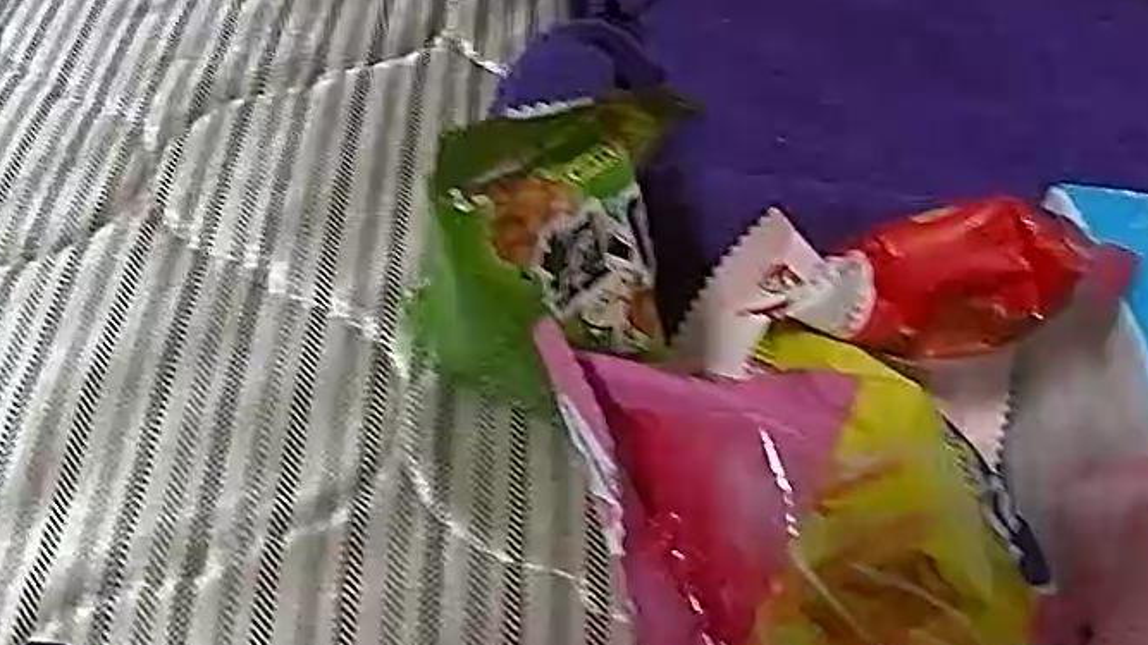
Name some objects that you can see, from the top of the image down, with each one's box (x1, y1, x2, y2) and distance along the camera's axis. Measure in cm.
1. green snack bag: [408, 91, 682, 409], 17.0 cm
2. red snack packet: [783, 196, 1091, 361], 17.4 cm

